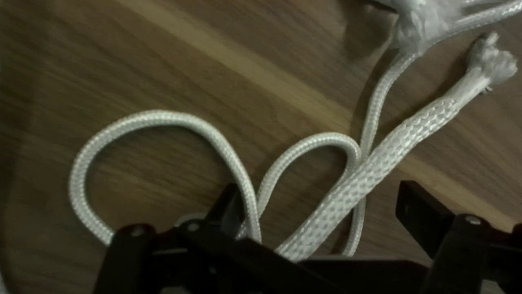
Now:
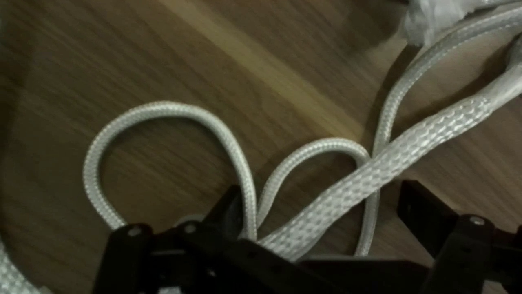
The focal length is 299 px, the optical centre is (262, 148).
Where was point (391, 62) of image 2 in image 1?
[385, 62]
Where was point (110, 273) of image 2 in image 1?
on the gripper
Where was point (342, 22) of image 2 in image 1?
[341, 32]
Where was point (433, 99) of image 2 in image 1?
[422, 90]
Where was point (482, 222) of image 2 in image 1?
on the gripper
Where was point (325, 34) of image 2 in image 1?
[327, 44]
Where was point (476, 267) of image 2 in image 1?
on the gripper
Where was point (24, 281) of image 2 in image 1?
out of view
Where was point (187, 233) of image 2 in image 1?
on the gripper
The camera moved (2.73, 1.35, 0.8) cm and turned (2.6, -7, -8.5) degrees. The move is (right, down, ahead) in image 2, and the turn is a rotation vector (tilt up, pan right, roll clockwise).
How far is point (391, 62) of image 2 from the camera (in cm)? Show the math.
Same point in image 1: (385, 62)
Lens distortion: small
Without the rotation = (385, 62) rotated by (-2.6, 7, 8.5) degrees = (440, 94)
Shift in x = 440 - 391 = 49 px
Pixels from centre = 440 - 262 = 178 px
Depth = (focal length * move right - pixels from centre * move ahead) / shift = (299 * 2.73 - 178 * 0.8) / 49 = (816.27 - 142.4) / 49 = 673.87 / 49 = 13.8 cm
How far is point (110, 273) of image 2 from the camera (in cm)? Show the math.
Same point in image 1: it moves with the camera, so can't triangulate
Estimated depth ≈ 8.6 cm
